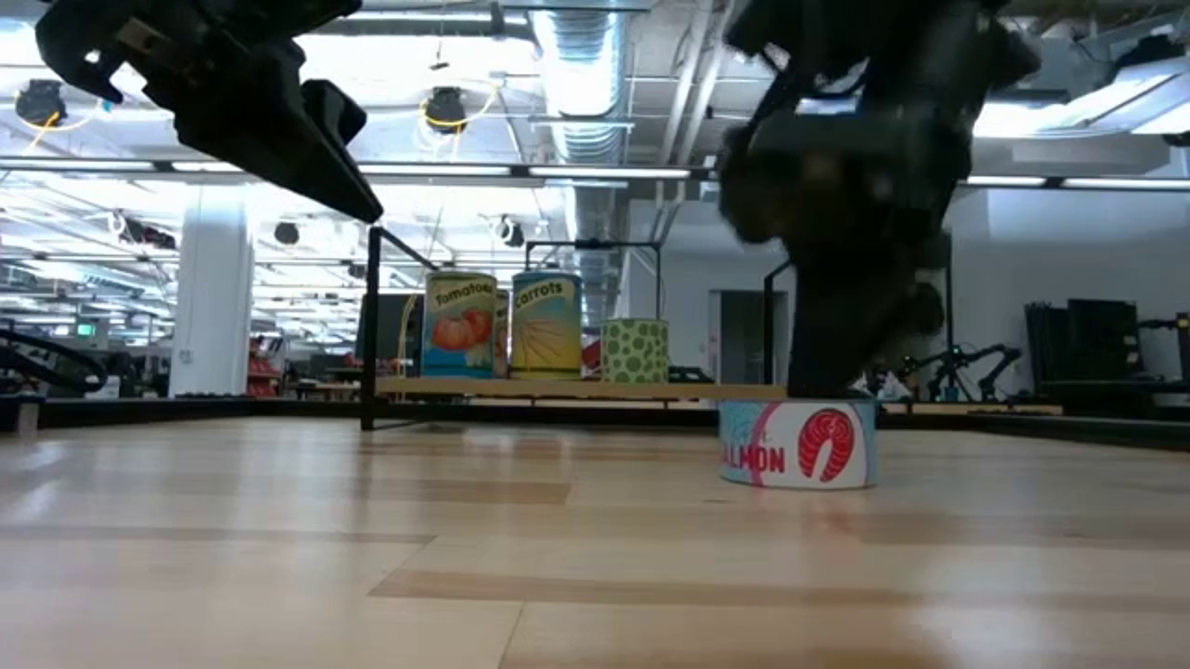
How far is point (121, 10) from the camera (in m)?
0.21
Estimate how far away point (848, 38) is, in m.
0.28
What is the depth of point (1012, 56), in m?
0.30
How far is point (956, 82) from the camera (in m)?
0.28
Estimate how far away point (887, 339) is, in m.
0.28
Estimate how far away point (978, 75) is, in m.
0.28
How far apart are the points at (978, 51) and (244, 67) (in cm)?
32.9
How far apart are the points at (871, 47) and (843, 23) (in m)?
0.02
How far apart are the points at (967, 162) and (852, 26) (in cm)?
8.6
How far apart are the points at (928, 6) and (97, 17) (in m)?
0.34
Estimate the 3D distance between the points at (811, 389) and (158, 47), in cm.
29.8
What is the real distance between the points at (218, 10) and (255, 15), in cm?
3.6
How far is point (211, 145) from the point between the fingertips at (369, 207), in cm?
7.0
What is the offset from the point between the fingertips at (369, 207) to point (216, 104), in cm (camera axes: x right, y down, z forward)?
-5.1, -3.6, -4.0
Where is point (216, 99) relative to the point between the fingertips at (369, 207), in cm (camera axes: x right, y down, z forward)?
-4.9, -3.7, -4.2
